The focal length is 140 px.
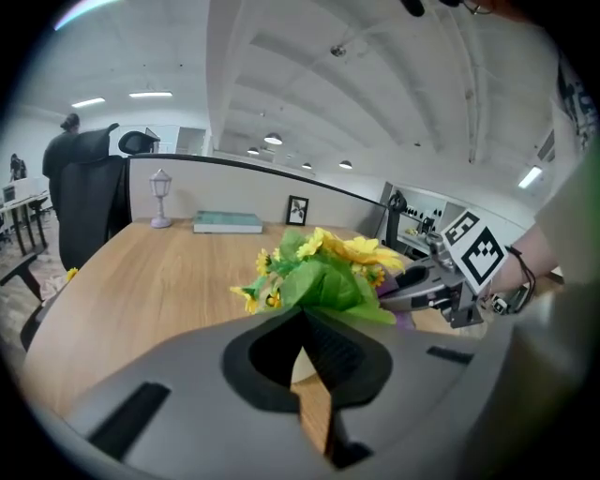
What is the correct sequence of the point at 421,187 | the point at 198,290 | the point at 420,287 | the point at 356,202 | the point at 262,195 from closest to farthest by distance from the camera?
the point at 420,287
the point at 198,290
the point at 262,195
the point at 356,202
the point at 421,187

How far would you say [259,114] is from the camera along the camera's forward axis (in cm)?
358.0

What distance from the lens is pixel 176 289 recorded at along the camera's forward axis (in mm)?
191

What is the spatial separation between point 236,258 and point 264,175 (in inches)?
16.72

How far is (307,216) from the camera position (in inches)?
31.98

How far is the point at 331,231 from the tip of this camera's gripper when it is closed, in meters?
0.74

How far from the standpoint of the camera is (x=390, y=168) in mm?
4394

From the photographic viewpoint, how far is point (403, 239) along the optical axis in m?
1.56

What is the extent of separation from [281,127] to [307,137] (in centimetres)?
104.2

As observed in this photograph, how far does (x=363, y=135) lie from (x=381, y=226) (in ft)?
14.85

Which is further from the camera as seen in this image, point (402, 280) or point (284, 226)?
point (284, 226)

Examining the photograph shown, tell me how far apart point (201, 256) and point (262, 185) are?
427mm

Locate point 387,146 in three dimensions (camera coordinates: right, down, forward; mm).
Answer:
(3248, -3429, 4238)

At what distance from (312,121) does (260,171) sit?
4.78m

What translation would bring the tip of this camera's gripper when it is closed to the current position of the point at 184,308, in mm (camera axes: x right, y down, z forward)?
(-185, 54, 55)

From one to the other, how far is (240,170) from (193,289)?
19.82 inches

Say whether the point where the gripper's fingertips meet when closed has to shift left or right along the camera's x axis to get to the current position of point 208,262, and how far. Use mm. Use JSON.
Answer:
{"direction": "left", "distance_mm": 218}

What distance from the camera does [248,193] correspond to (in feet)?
1.95

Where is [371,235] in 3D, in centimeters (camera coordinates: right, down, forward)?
(69.8, -2.4, 130.2)

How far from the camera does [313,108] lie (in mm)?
3144

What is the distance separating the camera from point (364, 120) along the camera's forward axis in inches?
126.97

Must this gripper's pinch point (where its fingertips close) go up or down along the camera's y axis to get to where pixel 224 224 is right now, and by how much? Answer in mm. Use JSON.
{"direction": "up", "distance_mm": 101}

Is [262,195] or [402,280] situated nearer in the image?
[402,280]

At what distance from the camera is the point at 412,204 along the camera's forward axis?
491.5cm

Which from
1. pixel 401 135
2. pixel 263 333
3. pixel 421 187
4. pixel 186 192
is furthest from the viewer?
pixel 421 187

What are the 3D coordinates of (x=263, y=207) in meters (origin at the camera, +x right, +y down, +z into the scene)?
(-0.176, -0.147, 0.657)

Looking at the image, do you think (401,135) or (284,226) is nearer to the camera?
(284,226)
